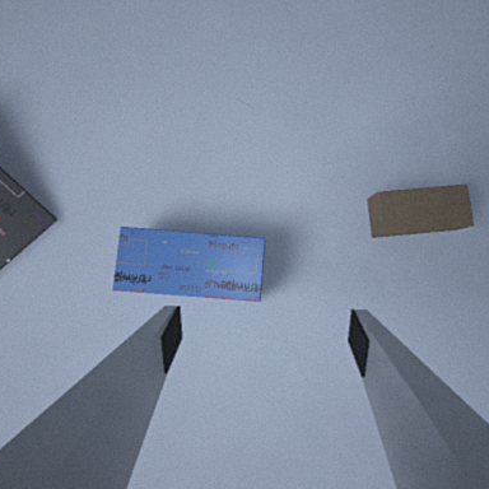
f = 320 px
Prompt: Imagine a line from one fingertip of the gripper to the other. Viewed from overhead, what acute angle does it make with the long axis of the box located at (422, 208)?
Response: 7°

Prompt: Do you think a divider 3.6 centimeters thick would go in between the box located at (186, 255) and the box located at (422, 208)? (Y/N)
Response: Y

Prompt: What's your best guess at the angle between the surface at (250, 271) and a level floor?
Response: 0°

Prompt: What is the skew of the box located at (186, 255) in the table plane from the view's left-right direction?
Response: 5°

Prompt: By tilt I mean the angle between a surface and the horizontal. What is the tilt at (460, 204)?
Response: 0°

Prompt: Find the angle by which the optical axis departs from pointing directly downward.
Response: 7°

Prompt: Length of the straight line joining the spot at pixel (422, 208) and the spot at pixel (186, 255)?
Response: 15.8 centimeters

